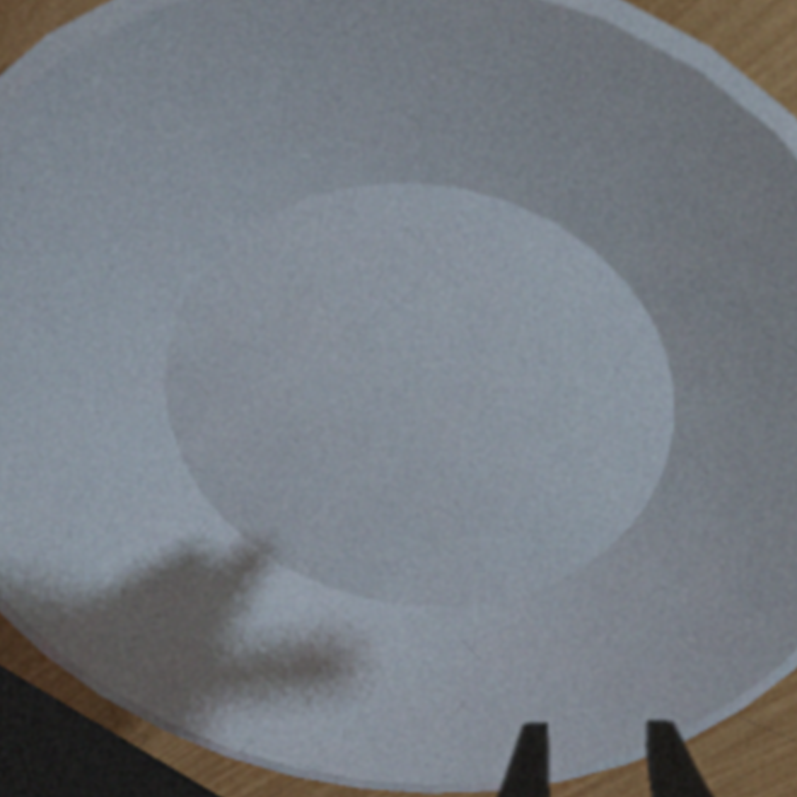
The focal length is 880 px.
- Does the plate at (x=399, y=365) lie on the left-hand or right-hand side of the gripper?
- Left.
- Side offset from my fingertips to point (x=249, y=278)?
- About 5.5 centimetres to the left.
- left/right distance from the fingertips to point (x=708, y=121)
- Probably 1.7 centimetres to the right.
